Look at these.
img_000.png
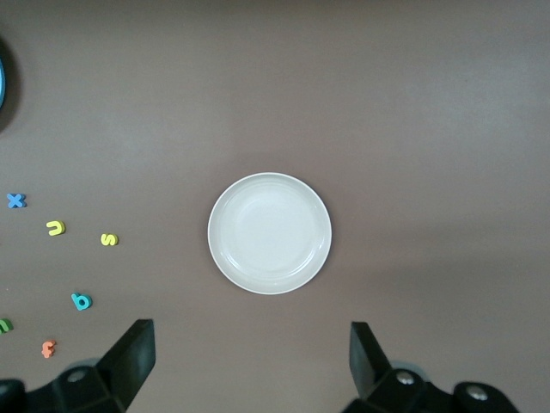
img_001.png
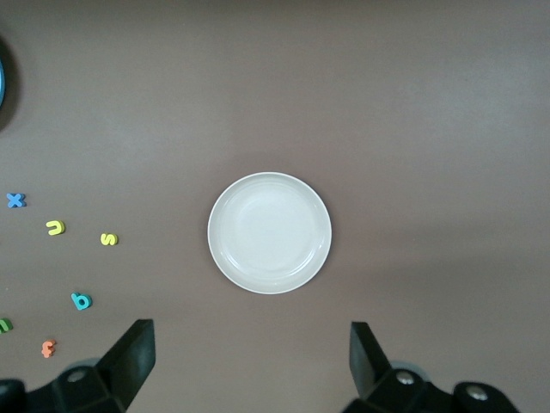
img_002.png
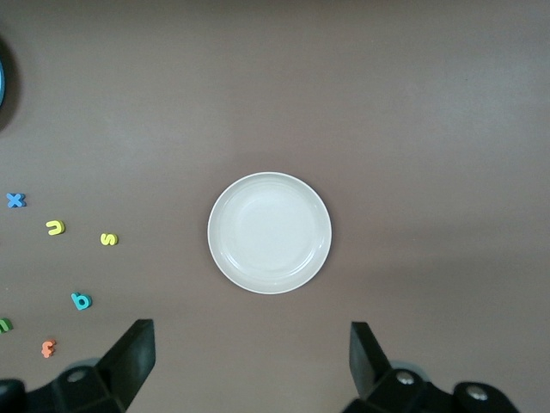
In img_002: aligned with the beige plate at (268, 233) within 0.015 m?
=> No.
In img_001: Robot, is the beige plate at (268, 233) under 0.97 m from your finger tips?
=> Yes.
